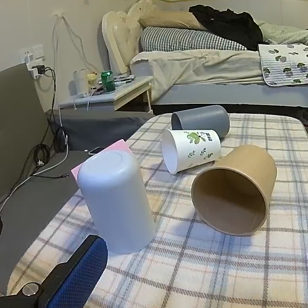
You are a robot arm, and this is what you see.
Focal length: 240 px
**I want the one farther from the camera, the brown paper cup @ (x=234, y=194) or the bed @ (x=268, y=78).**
the bed

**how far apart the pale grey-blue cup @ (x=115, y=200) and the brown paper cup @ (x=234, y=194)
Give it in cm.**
16.5 cm

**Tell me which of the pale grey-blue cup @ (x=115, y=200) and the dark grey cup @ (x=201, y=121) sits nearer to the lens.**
the pale grey-blue cup

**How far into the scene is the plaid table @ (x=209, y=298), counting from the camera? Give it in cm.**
19.3 cm

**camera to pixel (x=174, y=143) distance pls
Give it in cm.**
35.8 cm

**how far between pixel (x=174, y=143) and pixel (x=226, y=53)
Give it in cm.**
129.3 cm

